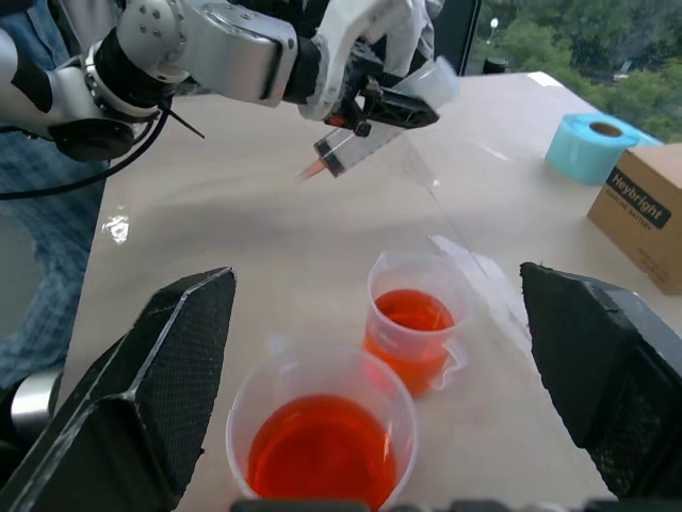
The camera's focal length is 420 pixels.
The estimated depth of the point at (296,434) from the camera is 26.9 cm.
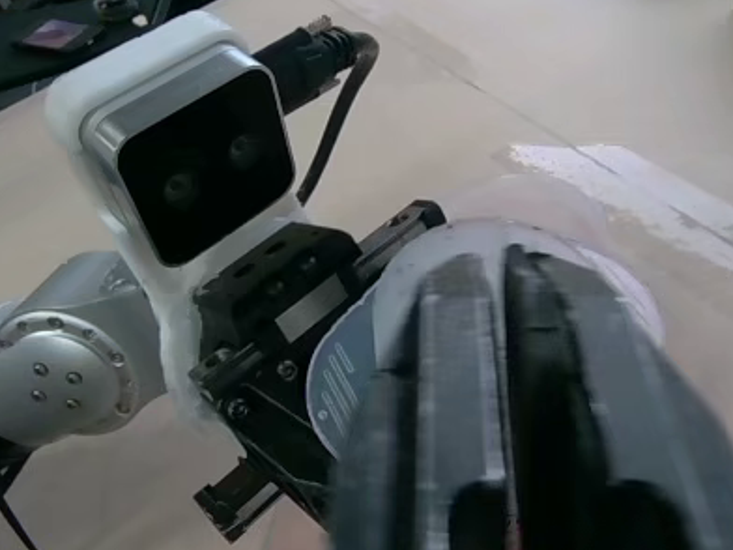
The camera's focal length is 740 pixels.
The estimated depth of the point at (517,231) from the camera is 13.2 cm.
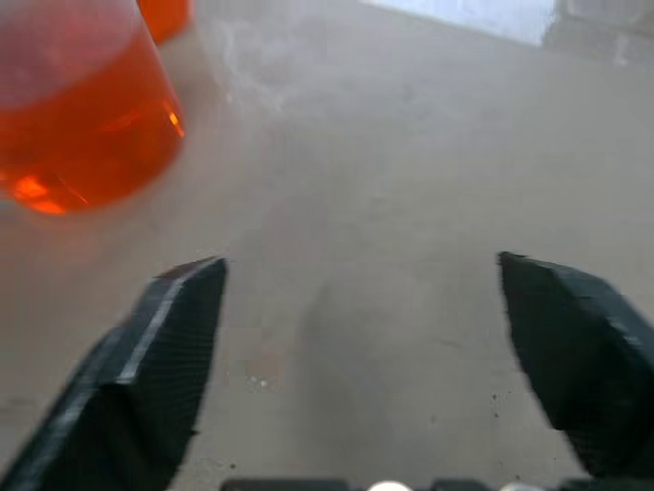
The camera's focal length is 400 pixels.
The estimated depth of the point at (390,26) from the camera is 20.3 cm.
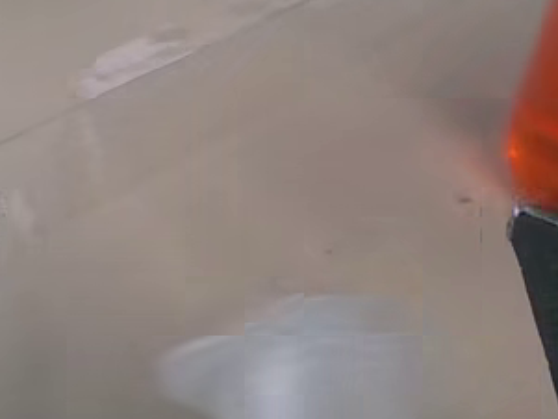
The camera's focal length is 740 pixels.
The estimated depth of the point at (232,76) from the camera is 23.0 cm.
